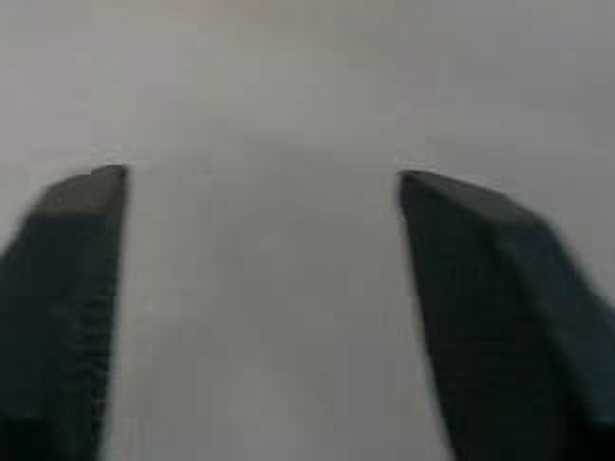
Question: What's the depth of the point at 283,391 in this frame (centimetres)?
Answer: About 8.9 centimetres

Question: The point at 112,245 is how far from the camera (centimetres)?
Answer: About 8.0 centimetres

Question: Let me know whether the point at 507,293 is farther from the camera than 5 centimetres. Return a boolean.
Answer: True

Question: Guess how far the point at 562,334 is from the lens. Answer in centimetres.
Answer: About 6.9 centimetres

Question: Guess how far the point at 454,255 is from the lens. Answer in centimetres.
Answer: About 8.6 centimetres

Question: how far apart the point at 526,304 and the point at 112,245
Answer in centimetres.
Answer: About 4.2 centimetres

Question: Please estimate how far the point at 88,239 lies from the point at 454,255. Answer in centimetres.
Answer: About 4.0 centimetres

